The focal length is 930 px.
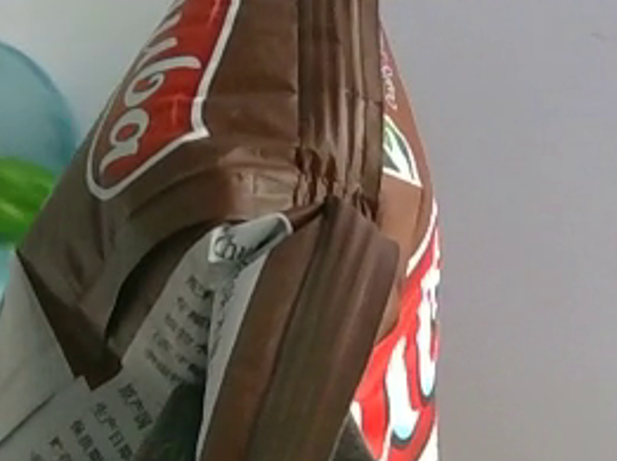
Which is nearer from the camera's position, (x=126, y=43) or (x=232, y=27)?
(x=232, y=27)

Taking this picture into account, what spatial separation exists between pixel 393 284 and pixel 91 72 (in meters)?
0.684

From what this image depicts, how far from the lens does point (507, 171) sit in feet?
2.200

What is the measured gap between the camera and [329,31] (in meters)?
0.150

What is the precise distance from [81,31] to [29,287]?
63.3cm

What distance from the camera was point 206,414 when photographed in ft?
0.352

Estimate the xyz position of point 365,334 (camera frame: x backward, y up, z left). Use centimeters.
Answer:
(-11.1, -1.3, -0.7)

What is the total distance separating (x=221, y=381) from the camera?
0.109m

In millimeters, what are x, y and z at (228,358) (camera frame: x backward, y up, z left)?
(-110, -15, 10)

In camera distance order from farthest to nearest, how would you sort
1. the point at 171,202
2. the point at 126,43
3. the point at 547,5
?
the point at 126,43, the point at 547,5, the point at 171,202

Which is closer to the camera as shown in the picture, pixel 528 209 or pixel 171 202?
pixel 171 202

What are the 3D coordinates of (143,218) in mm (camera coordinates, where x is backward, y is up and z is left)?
(-143, 2, 25)

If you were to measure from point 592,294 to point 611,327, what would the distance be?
27 mm

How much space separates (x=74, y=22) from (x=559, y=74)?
1.262 ft

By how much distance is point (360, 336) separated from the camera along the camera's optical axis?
0.362 ft

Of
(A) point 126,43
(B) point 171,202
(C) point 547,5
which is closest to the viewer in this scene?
(B) point 171,202

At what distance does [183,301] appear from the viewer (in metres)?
0.132

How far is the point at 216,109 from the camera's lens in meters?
0.145

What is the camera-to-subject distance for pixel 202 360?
12.8 cm

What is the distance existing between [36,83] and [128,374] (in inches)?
25.50

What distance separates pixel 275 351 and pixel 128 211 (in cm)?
4.7

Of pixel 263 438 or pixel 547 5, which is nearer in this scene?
pixel 263 438

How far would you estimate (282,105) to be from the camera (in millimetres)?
142
